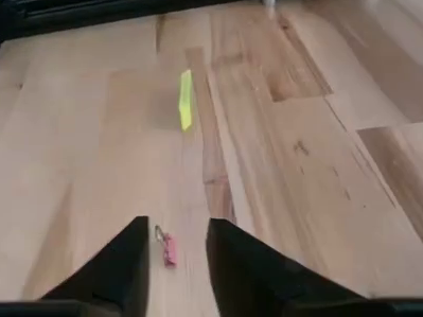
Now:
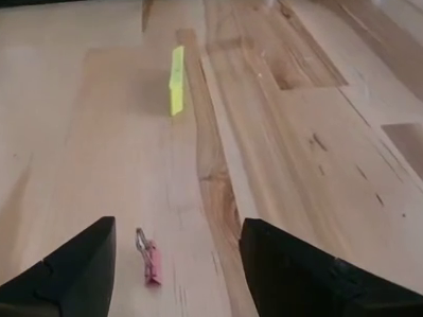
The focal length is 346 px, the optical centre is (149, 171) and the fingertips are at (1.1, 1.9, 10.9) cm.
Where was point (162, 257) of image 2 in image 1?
[176, 245]
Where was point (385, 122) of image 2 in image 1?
[360, 127]
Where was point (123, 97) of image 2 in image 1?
[142, 114]
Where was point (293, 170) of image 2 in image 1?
[279, 172]
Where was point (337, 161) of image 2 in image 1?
[316, 164]
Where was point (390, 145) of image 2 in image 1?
[362, 147]
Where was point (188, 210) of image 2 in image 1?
[195, 209]
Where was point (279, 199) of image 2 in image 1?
[266, 197]
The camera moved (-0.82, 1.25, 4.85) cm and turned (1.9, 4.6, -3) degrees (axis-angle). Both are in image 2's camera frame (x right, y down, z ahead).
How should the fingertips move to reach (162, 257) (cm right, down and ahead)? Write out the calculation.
Match in image 1: (176, 245)
Lens distortion: small
With the camera's turn undone = (176, 245) rotated by (-1.9, -4.6, 3) degrees = (144, 257)
Disparity in x = 144 - 162 = -18 px
Pixels from centre = 144 - 149 = -5 px
Depth = (focal length * move right - pixels from centre * move ahead) / disparity = (346 * (-0.82) - (-5) * 4.85) / (-18) = (-283.72 - (-24.25)) / (-18) = -259.47 / (-18) = 14.4 cm
Right of the camera = (x - centre x) * depth / focal length = (162 - 149) * 14.4 / 346 = 0.5 cm
Down from the camera = (y - centre y) * depth / focal length = (257 - 171) * 14.4 / 346 = 3.6 cm
From the fingertips = (right, down, depth) - fingertips = (0.5, 3.6, 14.4) - (1.1, 1.9, 10.9) = (-0.6, 1.7, 3.5) cm
Between the fingers? no
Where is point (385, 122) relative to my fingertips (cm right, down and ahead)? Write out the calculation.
Match in image 1: (360, 127)
Lens distortion: small
With the camera's turn undone = (360, 127) rotated by (-1.9, -4.6, 3) degrees = (325, 150)
Disparity in x = 325 - 385 = -60 px
Pixels from centre = 325 - 149 = 176 px
Depth = (focal length * move right - pixels from centre * move ahead) / disparity = (346 * (-0.82) - 176 * 4.85) / (-60) = (-283.72 - 853.6) / (-60) = -1137.32 / (-60) = 19.0 cm
Right of the camera = (x - centre x) * depth / focal length = (385 - 149) * 19.0 / 346 = 13.0 cm
Down from the camera = (y - centre y) * depth / focal length = (122 - 171) * 19.0 / 346 = -2.7 cm
From the fingertips = (right, down, depth) - fingertips = (13.0, -2.7, 19.0) - (1.1, 1.9, 10.9) = (11.9, -4.6, 8.1) cm
Between the fingers? no
